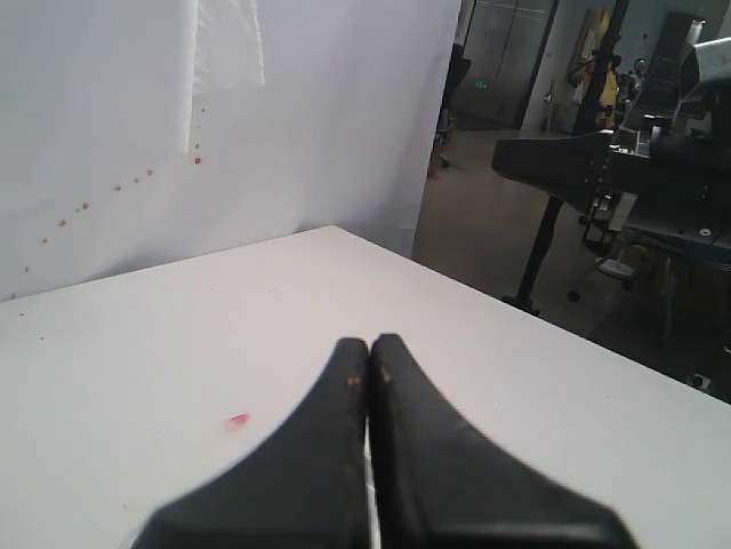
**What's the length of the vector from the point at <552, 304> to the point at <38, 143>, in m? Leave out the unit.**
2.382

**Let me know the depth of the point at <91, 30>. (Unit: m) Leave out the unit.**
0.558

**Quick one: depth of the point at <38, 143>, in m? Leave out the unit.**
0.571

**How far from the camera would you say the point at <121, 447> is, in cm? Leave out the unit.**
44.5

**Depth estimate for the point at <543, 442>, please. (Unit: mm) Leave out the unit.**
539

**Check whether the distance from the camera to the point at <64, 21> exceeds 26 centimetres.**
Yes

